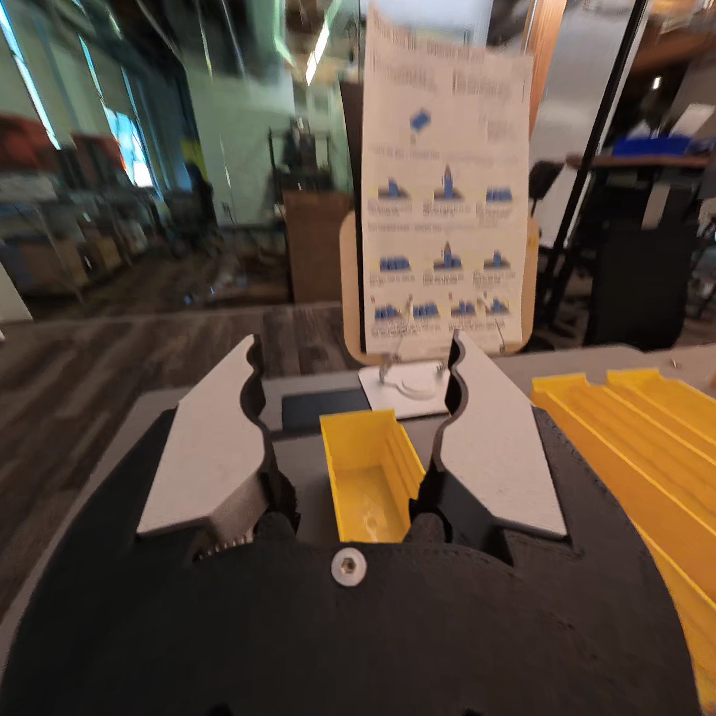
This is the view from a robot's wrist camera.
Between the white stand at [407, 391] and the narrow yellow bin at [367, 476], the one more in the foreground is the narrow yellow bin.
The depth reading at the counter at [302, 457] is 47 cm.
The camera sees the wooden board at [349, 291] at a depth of 45 cm.
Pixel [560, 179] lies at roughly 411 cm from the camera.
